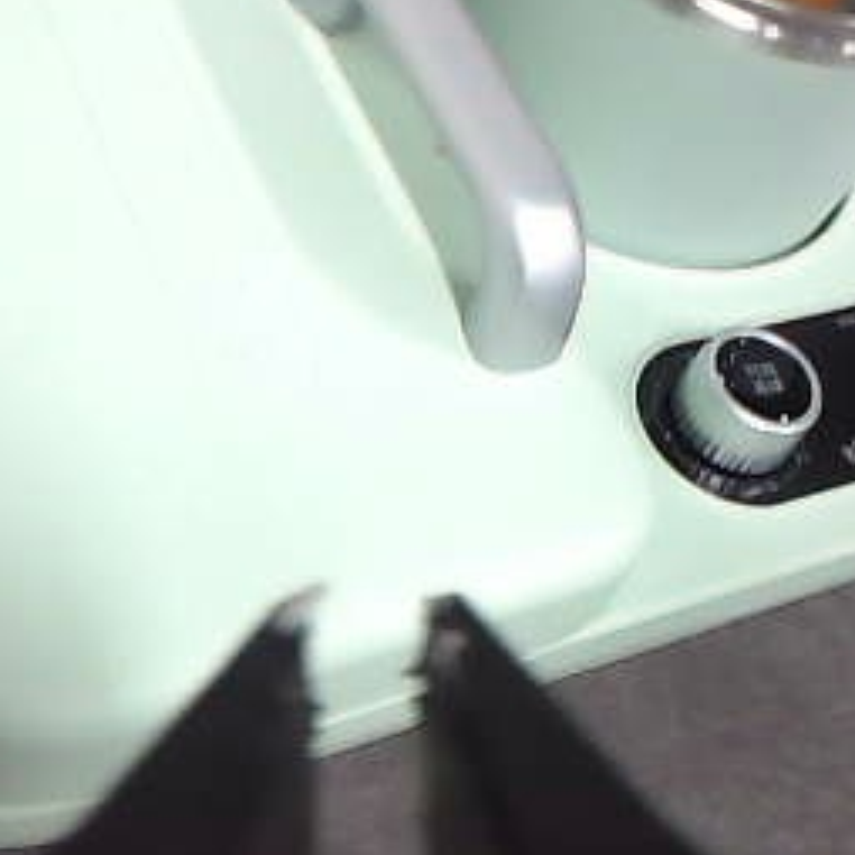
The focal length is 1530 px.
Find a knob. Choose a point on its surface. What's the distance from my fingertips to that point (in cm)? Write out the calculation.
Where the fingertips would meet: pixel (383, 648), depth ≈ 12.3 cm
Knob: pixel (745, 388), depth ≈ 38.7 cm
Forward = object depth - fingertip depth = 38.7 - 12.3 = 26.4 cm
Right of the fingertips ≈ 9.4 cm
Down from the fingertips ≈ -0.2 cm
Distance = √(forward² + right² + down²) = √(26.4² + 9.4² + (-0.2)²) = 28.0 cm
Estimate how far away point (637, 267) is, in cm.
42.7
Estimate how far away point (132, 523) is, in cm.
30.0
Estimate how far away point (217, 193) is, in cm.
36.1
